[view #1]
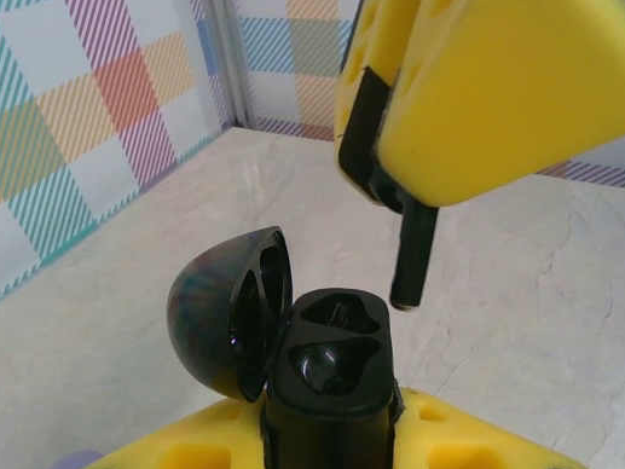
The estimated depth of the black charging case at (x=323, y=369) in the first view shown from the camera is 8.0 cm.
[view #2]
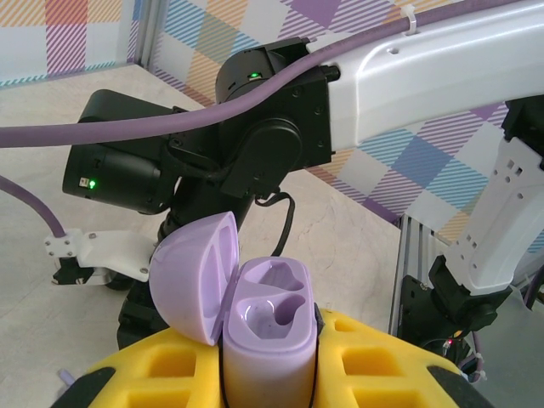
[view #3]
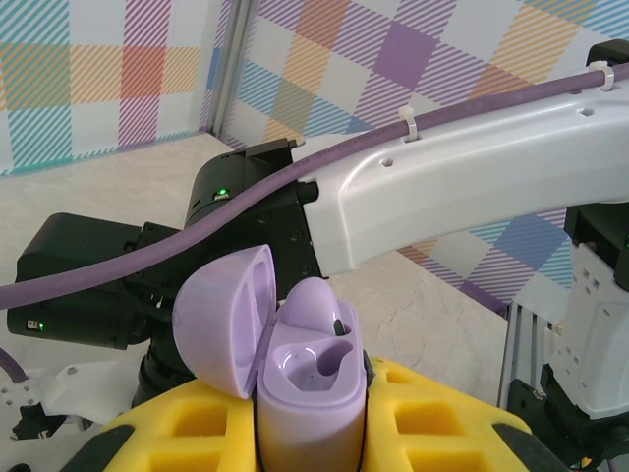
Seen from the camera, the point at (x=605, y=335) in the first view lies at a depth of 40.8 cm.
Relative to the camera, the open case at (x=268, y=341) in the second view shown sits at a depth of 6.5 cm.
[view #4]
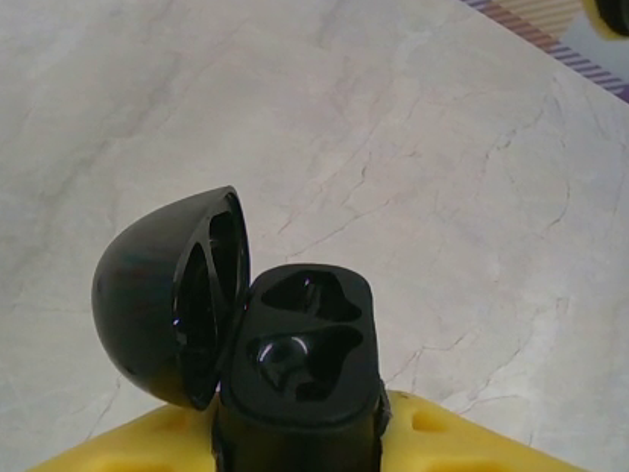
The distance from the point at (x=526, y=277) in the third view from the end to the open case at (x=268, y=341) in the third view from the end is 85.1 cm.
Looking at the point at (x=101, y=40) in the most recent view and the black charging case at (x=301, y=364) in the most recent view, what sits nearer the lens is the black charging case at (x=301, y=364) in the most recent view.
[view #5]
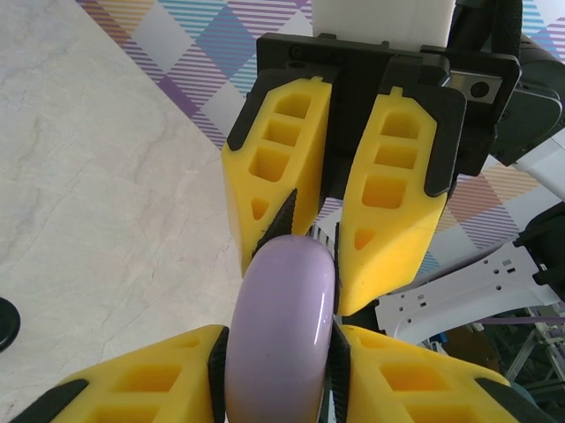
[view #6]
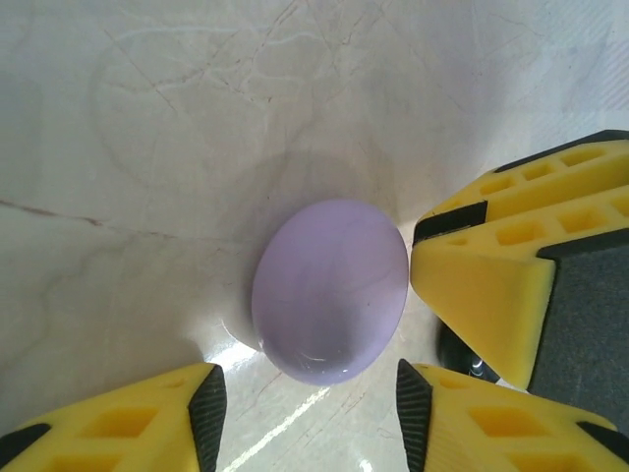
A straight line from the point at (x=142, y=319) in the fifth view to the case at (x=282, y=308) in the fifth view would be 35.1 cm long.
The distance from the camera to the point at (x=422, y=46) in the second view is 18.4 cm.
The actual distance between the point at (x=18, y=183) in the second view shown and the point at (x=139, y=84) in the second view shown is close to 37.7 cm.
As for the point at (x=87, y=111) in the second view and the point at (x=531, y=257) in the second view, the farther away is the point at (x=531, y=257) in the second view.
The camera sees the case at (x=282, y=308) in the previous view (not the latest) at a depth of 7.1 cm.
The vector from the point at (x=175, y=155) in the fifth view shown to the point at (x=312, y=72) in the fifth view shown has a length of 46.5 cm.
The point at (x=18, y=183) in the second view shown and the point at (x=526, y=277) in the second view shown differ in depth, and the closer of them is the point at (x=18, y=183) in the second view shown.
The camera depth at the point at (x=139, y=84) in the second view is 71.1 cm.
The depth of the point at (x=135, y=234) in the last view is 7.7 cm.
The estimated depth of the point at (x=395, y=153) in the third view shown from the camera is 17.6 cm.
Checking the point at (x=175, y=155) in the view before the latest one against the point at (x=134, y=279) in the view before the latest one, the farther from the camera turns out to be the point at (x=175, y=155) in the view before the latest one.
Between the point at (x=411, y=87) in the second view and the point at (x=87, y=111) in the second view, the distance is 18.5 cm.
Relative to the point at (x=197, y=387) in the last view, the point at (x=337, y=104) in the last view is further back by 3.2 cm.
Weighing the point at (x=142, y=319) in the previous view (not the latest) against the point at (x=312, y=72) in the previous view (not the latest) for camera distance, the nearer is the point at (x=312, y=72) in the previous view (not the latest).
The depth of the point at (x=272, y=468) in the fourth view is 6.8 cm.
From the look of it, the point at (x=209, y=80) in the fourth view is 39.1 cm from the camera.
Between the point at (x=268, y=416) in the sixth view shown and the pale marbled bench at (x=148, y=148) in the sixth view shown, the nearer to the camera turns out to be the pale marbled bench at (x=148, y=148) in the sixth view shown.
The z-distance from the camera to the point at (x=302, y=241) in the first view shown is 56.0 cm.
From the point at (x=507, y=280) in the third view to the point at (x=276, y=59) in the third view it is 63.1 cm.
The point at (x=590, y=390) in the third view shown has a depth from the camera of 34.0 cm.
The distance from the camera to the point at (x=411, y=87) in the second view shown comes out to 19.3 cm.
